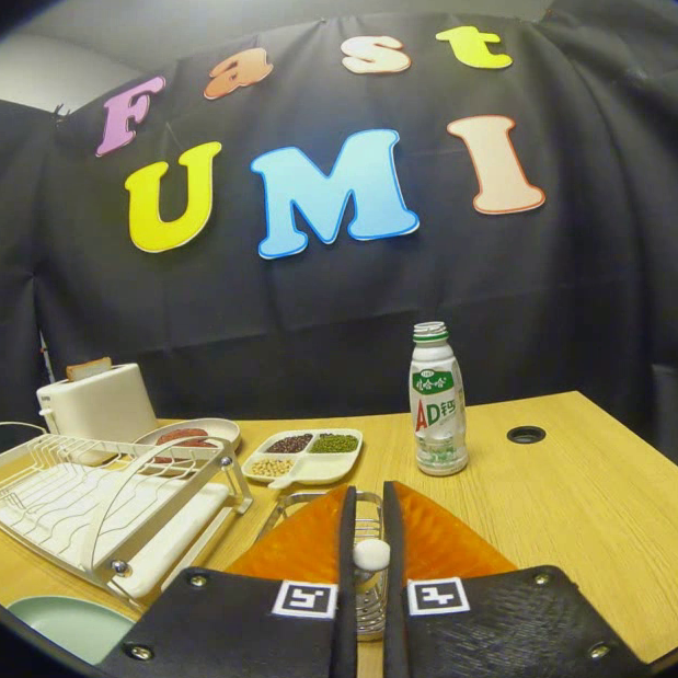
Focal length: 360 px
(1) Sliding the camera sideways to centre the white toaster, which way should it move, right or left?
Solution: left
(2) Suppose the robot spins its wrist half a turn around the camera's viewing axis. Would the small bottle located at column 435, row 375 then appear right or left of the white toaster?
Solution: left
